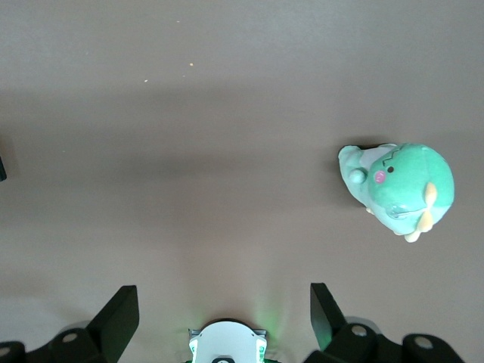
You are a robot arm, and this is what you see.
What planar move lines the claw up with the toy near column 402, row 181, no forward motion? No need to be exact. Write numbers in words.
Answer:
right by twenty-one centimetres and up by four centimetres
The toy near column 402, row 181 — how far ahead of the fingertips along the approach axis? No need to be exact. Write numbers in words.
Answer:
twenty-one centimetres
